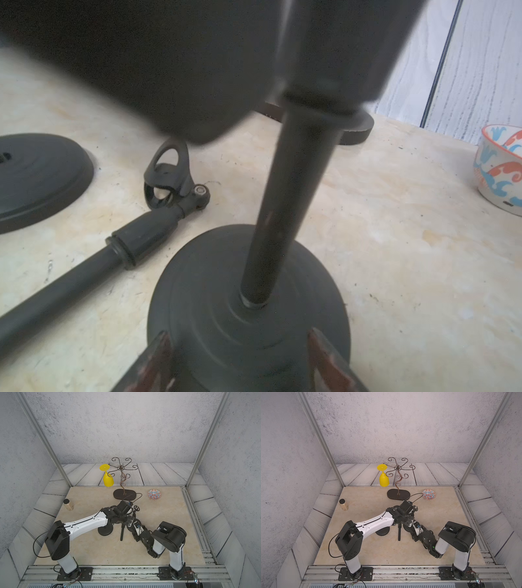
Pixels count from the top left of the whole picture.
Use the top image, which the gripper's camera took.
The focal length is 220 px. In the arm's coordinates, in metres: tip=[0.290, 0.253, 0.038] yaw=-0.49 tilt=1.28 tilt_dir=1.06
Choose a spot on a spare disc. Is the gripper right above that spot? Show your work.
Spare disc: at (4, 183)
Spot straight below the gripper: (238, 344)
Error right in the image ≈ -0.172 m
Error up in the image ≈ 0.091 m
Image right, in the arm's axes = (cos(yaw), sin(yaw)) = (cos(-0.49), sin(-0.49)) = (0.882, -0.471)
Image up, in the arm's axes = (-sin(yaw), cos(yaw)) = (0.471, 0.882)
Move = error right × image right + error up × image up = -0.172 × (0.882, -0.471) + 0.091 × (0.471, 0.882) = (-0.109, 0.161) m
New position = tip + move = (0.290, 0.253) + (-0.109, 0.161) = (0.181, 0.414) m
Distance to move = √((-0.109)² + 0.161²) = 0.194 m
Lined up (within 0.02 m)? 0.194 ≥ 0.02, so no
